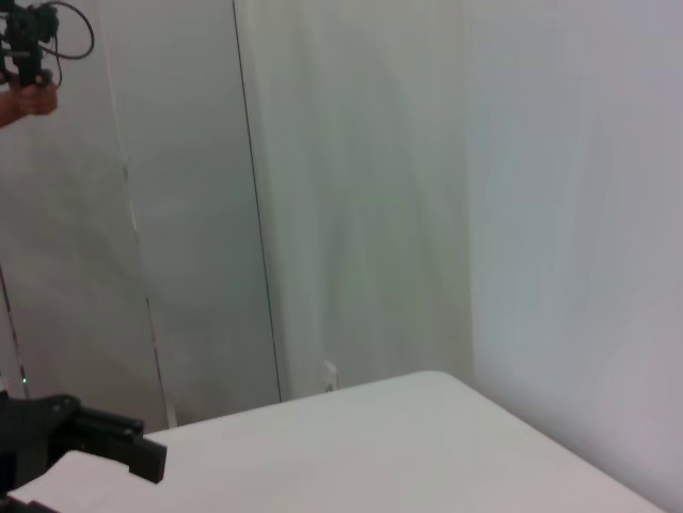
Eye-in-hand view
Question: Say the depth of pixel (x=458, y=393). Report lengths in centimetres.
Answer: 73.4

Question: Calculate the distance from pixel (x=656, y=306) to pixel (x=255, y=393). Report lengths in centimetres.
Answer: 159.2

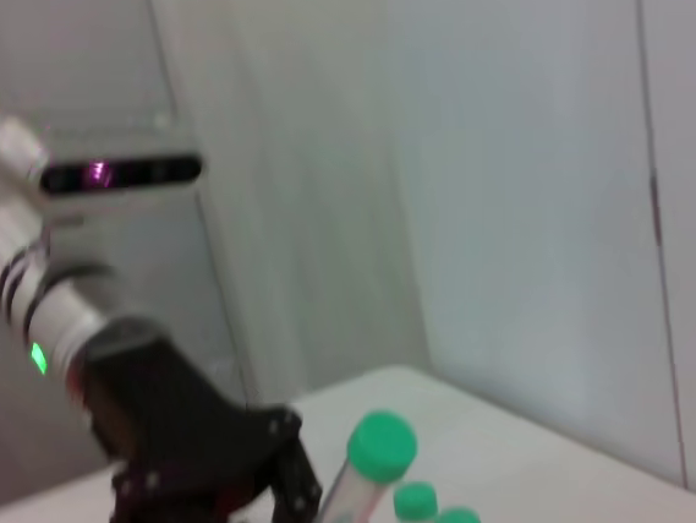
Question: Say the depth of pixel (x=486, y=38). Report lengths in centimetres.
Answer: 63.6

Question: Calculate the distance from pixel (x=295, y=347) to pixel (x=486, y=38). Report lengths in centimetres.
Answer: 87.9

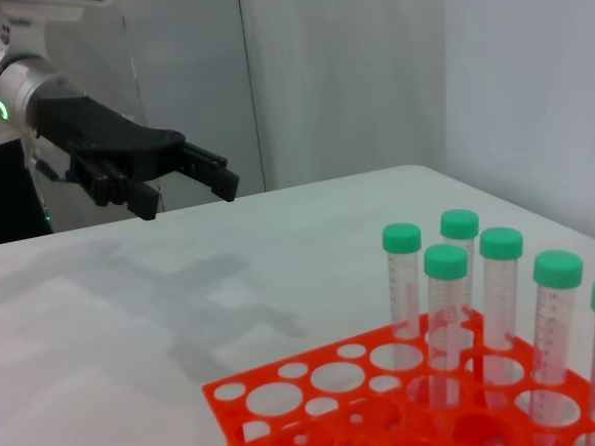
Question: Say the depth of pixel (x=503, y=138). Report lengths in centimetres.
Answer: 73.8

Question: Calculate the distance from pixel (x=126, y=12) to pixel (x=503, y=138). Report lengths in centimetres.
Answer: 141.7

